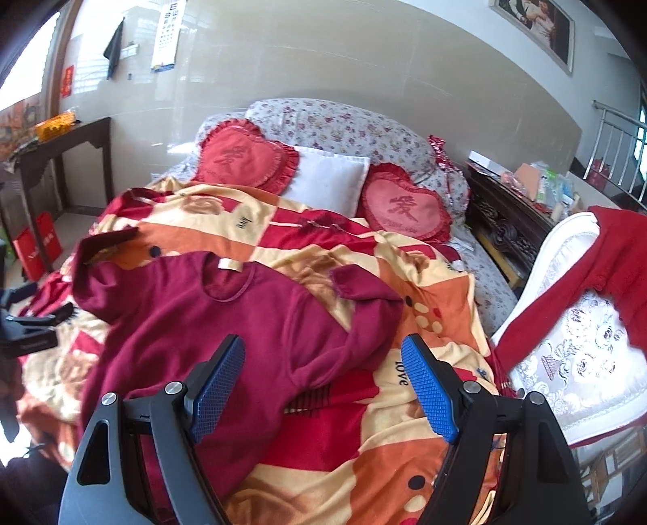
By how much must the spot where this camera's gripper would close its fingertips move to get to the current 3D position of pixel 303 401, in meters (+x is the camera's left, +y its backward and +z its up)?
(0.031, -0.190, -0.149)

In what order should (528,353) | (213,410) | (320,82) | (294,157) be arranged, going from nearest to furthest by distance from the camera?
(213,410)
(528,353)
(294,157)
(320,82)

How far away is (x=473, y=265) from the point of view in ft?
2.778

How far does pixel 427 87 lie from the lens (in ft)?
3.285

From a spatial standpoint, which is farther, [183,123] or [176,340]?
[183,123]

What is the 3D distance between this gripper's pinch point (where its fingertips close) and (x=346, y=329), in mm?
302

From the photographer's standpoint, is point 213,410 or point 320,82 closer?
point 213,410

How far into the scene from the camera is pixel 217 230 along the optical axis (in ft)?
1.689

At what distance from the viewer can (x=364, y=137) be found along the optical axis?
3.088 feet

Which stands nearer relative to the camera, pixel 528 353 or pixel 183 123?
pixel 528 353

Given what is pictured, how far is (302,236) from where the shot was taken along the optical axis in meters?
0.582

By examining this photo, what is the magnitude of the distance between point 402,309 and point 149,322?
1.547ft

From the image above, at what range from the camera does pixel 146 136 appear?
114.6 cm

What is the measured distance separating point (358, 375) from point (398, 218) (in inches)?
27.40

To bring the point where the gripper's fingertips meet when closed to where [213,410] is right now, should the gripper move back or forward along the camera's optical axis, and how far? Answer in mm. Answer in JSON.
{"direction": "back", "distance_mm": 57}

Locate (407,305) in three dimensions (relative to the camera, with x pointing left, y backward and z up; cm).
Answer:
(-18.0, -51.7, -7.5)

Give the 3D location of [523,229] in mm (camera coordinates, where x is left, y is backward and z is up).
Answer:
(-891, -837, 184)

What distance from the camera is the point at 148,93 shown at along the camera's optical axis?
960 millimetres

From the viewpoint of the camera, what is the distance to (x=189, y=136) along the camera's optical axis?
1182mm

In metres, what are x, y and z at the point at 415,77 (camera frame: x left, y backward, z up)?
(-0.489, -0.971, 1.042)

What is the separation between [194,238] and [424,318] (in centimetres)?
55.4

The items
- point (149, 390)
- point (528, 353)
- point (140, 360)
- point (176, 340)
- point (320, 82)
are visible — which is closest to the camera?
point (149, 390)

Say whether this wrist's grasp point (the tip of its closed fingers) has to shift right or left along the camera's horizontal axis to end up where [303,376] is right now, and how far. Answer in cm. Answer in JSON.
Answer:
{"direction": "left", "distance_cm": 3.1}

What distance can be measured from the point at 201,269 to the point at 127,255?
0.677 feet

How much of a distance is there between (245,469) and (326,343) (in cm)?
23.3

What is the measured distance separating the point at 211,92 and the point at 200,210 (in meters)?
1.032

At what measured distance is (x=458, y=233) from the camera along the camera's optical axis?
1026 millimetres
